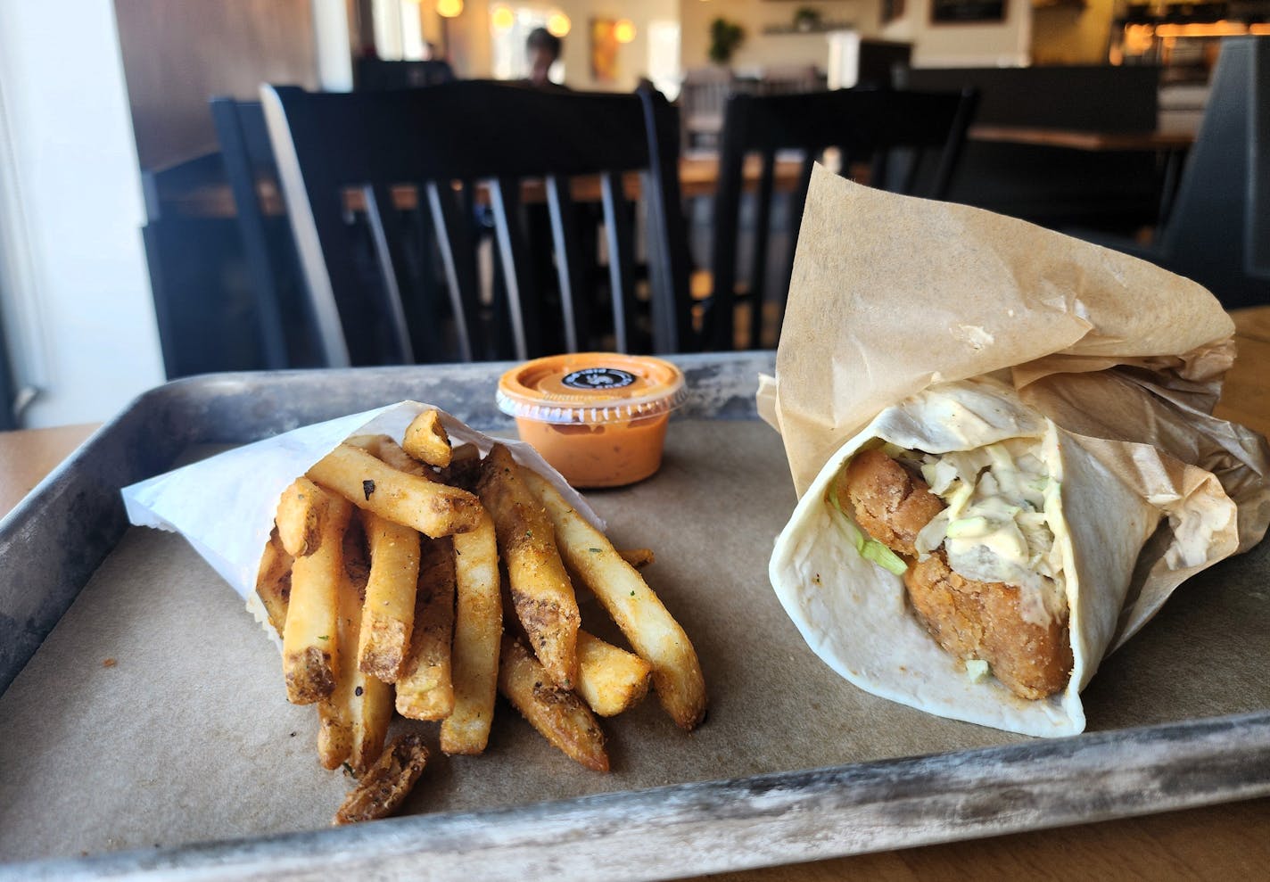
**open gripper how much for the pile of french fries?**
4.5 inches.

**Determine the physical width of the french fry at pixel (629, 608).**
0.5 inches.

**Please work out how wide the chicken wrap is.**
3.7 inches.

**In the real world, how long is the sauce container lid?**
2.7 inches.

